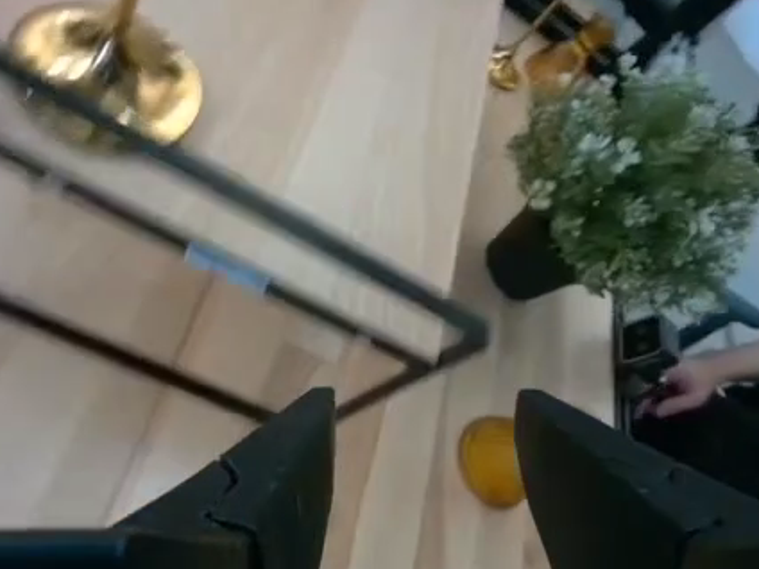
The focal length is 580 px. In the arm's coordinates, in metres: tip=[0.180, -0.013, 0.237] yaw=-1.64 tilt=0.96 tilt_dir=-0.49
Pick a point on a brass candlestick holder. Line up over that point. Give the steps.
Brass candlestick holder: at (90, 45)
Going straight down, the gripper lands at: (161, 546)
Offset right in the image: about -0.081 m
Offset up in the image: about 0.134 m
Image right, in the arm's axes = (cos(yaw), sin(yaw)) = (cos(-1.64), sin(-1.64)) = (-0.069, -0.998)
Image up, in the arm's axes = (-sin(yaw), cos(yaw)) = (0.998, -0.069)
Move = offset right * image right + offset up * image up = -0.081 * (-0.069, -0.998) + 0.134 * (0.998, -0.069) = (0.139, 0.072) m
Goal = tip + move = (0.180, -0.013) + (0.139, 0.072) = (0.319, 0.059) m
Distance to move = sqrt(0.139^2 + 0.072^2) = 0.157 m
Lined up to begin with (within 0.02 m)? 0.157 >= 0.02, so no
